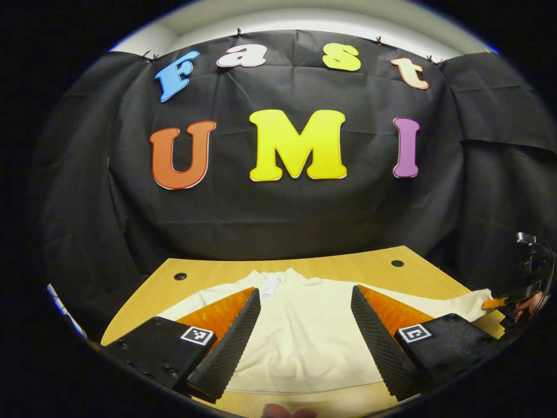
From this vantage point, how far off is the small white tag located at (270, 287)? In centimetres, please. 51.7 centimetres
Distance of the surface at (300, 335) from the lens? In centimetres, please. 31.8 centimetres
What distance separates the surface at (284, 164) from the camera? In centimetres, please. 63.4 centimetres
